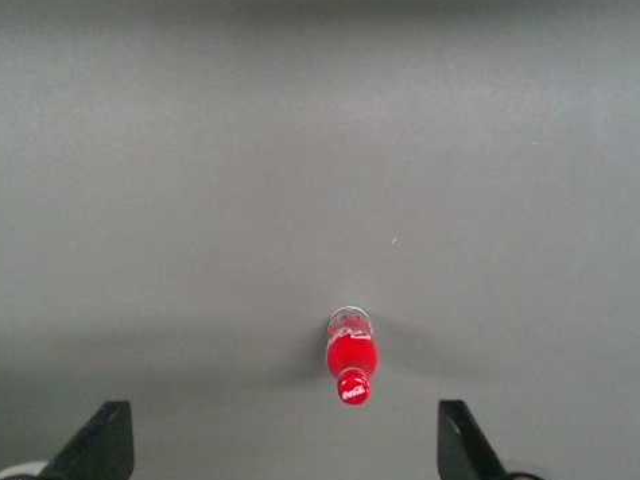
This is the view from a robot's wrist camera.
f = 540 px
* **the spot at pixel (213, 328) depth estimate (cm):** 64.2
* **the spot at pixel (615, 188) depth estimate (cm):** 61.2
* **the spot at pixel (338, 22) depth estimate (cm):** 58.7
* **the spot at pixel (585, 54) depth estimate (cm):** 58.9
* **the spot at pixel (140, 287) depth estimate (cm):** 63.7
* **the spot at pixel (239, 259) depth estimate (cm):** 63.0
